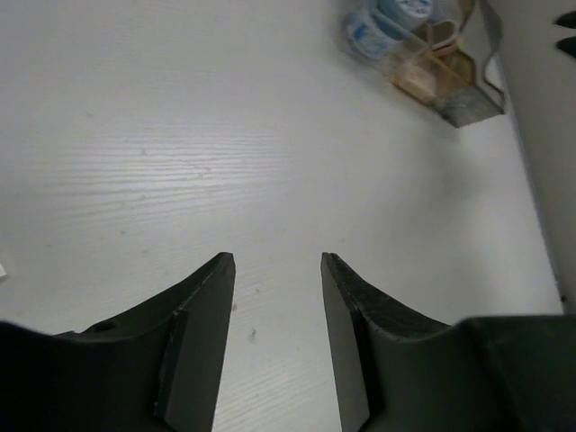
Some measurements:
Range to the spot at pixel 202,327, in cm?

9.3

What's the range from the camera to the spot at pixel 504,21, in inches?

25.6

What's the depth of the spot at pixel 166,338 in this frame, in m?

0.068

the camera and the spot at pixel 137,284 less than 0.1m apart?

nope

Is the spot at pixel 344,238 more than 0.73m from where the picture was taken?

nope

